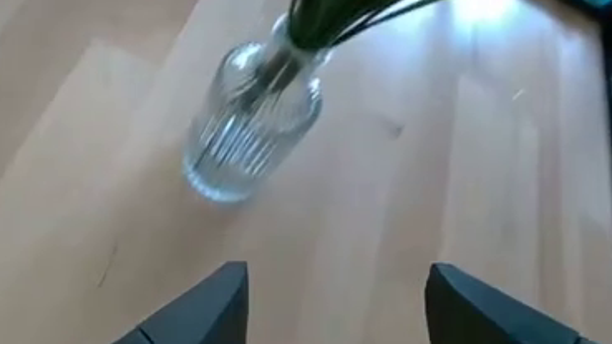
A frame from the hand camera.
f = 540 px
* **measured depth of the surface at [52, 273]:** 10.9 inches.
* **extra depth of the surface at [360, 170] over the surface at [297, 294]:** 2.7 inches.
* **farthest of the surface at [228, 15] and the surface at [266, 258]:** The surface at [228, 15].
* **the surface at [38, 148] depth:** 11.9 inches.
* **the surface at [151, 110] depth estimate:** 13.6 inches.
